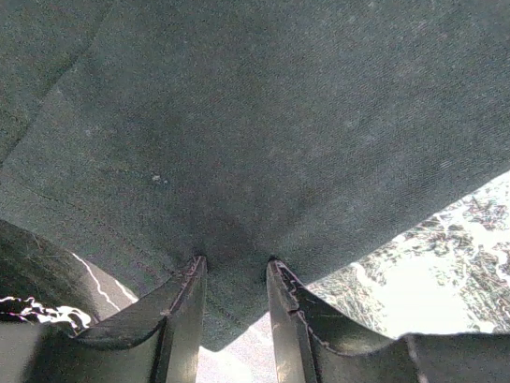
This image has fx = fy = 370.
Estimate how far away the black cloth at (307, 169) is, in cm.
13.1
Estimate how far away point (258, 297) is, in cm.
16.0
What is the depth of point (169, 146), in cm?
12.7
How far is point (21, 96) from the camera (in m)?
0.127
